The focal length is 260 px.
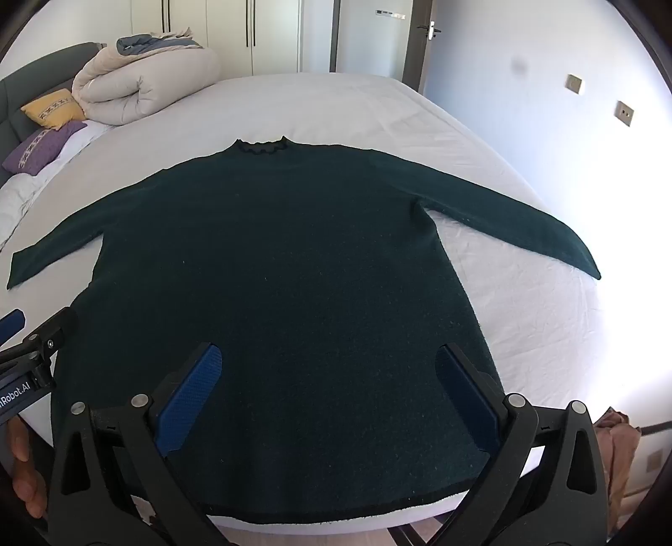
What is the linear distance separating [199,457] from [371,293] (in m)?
0.27

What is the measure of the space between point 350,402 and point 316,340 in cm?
7.6

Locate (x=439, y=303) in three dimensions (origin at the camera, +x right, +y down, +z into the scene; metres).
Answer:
(0.141, 0.034, 0.310)

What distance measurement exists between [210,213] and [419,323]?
1.153ft

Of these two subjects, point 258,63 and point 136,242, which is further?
point 258,63

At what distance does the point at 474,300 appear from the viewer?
31.7cm

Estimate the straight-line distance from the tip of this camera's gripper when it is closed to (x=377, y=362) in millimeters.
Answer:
151

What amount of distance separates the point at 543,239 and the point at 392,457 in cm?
51.3

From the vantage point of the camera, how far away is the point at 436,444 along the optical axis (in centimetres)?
20.5

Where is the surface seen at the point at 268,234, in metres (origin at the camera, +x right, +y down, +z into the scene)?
(-0.087, -0.059, 0.359)

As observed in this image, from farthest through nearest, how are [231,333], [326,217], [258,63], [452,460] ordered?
[258,63] → [326,217] → [231,333] → [452,460]

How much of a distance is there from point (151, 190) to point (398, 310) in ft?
1.72

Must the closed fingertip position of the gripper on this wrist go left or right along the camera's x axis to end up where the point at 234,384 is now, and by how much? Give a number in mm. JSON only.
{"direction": "left", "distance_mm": 98}

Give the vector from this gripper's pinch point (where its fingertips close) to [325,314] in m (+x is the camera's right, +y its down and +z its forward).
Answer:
(-0.006, 0.007, 0.162)

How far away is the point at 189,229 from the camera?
36.1 centimetres

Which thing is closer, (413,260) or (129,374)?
(129,374)

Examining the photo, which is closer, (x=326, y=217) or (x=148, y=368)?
(x=148, y=368)

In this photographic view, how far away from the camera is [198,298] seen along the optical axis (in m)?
0.29

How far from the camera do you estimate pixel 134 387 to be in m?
0.21

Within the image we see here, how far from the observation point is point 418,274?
1.099ft

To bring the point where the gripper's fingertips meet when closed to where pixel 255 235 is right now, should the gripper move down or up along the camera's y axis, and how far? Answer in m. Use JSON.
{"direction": "up", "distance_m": 0.095}

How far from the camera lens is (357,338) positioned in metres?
0.28

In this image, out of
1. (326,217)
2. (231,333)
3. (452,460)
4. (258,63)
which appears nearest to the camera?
(452,460)

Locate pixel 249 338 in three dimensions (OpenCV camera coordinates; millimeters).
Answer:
(-88, 68, 267)

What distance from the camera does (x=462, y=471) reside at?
184mm

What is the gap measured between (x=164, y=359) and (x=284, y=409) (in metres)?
0.15

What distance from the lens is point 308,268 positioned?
0.33 m
